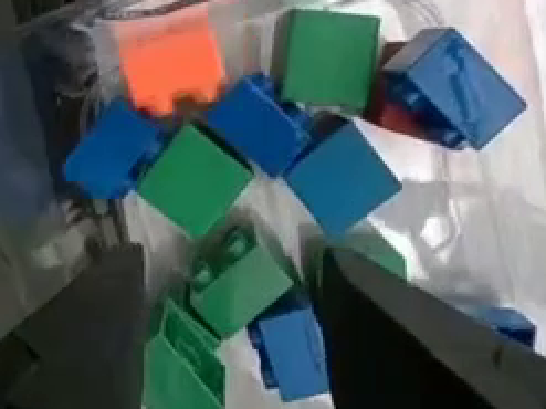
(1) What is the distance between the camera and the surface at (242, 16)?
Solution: approximately 26.2 cm
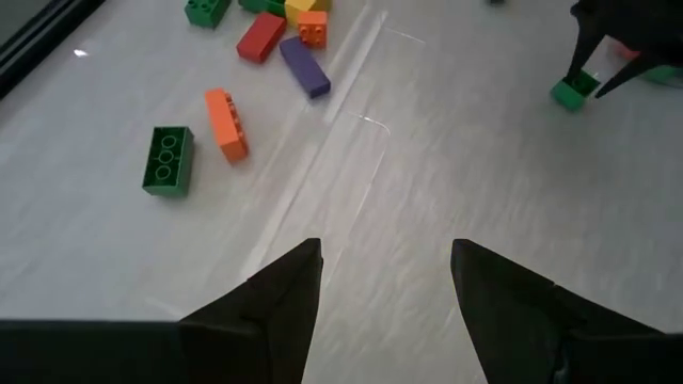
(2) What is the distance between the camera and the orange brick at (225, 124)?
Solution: approximately 31.9 cm
